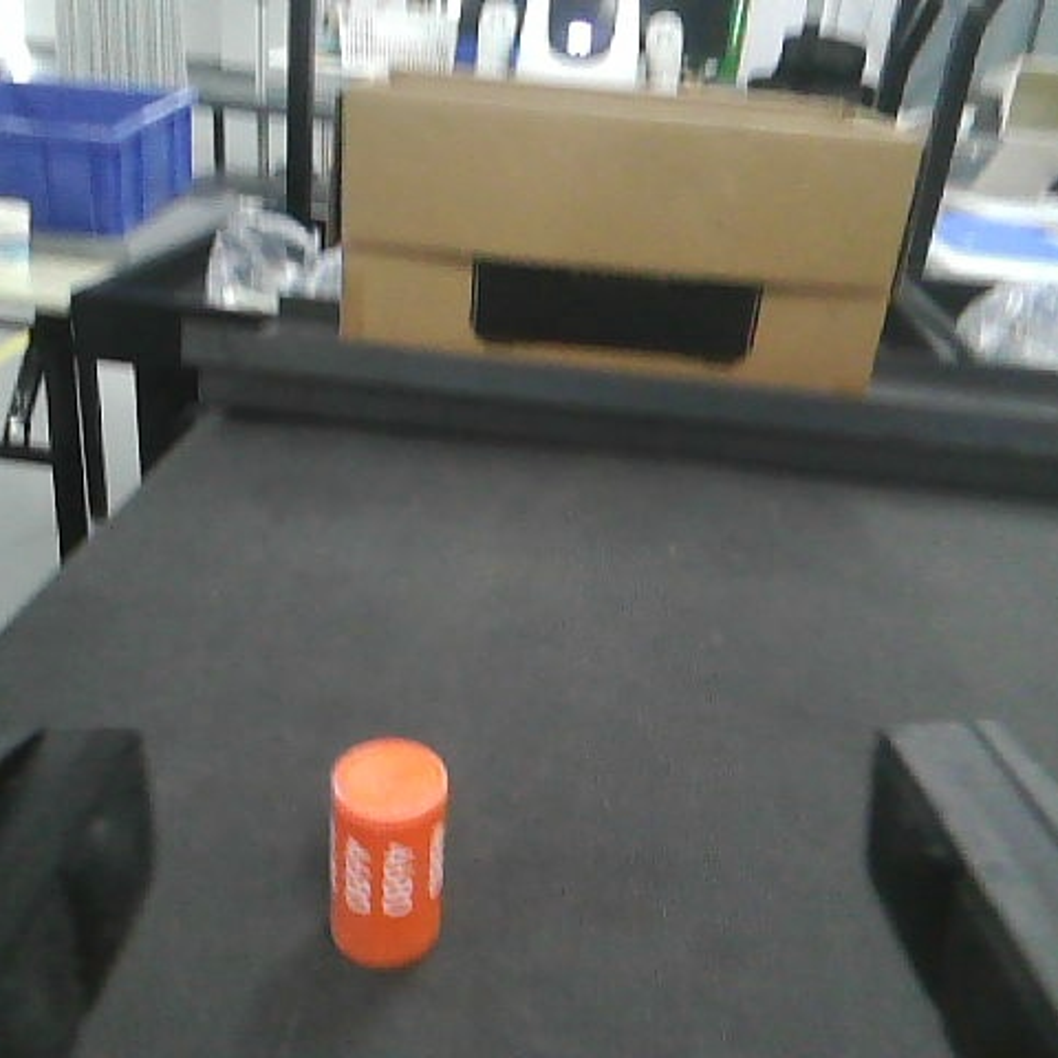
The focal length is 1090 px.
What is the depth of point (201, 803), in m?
0.51
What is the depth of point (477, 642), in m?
0.65
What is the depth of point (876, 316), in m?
0.90
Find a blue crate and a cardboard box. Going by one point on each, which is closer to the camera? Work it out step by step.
Blue crate: at (54, 153), depth: about 138.4 cm
Cardboard box: at (624, 232), depth: about 86.4 cm
Depths: 86.4 < 138.4
Answer: cardboard box
